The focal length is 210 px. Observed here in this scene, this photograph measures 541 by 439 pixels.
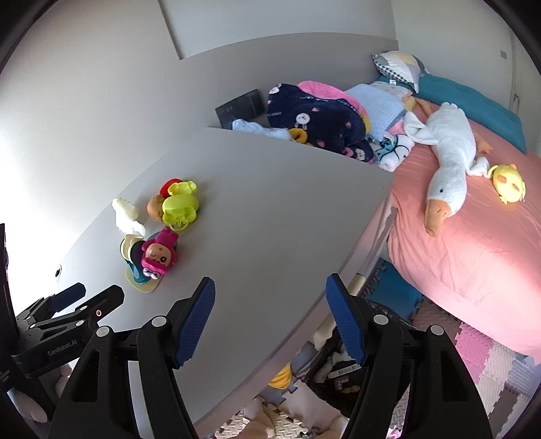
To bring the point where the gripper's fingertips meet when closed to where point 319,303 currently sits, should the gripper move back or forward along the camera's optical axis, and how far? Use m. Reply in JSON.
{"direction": "forward", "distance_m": 0.054}

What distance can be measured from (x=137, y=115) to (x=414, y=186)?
0.83m

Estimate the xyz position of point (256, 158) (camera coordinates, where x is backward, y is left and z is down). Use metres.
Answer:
(-0.345, 0.023, -0.118)

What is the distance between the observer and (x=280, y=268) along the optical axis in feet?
0.69

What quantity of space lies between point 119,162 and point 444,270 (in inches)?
41.61

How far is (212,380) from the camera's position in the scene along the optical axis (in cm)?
14.9

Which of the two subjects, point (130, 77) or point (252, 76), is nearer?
point (130, 77)

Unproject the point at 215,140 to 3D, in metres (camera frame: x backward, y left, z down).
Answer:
(-0.440, 0.126, -0.201)

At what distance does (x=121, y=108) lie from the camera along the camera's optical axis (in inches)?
12.75

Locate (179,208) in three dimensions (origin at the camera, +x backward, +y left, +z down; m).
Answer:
(-0.270, 0.127, -0.025)

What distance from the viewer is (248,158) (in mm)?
352

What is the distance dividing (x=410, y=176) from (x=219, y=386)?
2.519 feet

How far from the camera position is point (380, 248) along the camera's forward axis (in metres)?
0.56

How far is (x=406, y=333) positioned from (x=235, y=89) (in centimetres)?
66.4

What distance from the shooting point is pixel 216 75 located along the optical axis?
0.45 metres

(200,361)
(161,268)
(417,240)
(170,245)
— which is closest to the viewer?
(200,361)

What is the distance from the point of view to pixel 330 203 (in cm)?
24.8

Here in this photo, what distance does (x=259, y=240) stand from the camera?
23.7 centimetres

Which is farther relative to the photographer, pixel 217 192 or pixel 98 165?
pixel 98 165

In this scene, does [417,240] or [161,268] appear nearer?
[161,268]

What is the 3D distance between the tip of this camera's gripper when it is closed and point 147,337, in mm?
83

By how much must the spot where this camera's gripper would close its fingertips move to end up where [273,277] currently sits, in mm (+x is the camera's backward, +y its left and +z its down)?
(-76, -2, 14)

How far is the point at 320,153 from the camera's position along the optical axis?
31.6cm

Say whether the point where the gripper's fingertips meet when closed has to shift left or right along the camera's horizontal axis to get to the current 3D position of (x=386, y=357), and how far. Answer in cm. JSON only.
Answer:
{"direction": "right", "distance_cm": 3.9}

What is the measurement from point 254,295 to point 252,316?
2.1cm

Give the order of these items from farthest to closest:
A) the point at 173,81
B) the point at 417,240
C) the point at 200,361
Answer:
the point at 417,240 → the point at 173,81 → the point at 200,361

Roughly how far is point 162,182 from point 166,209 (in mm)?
150
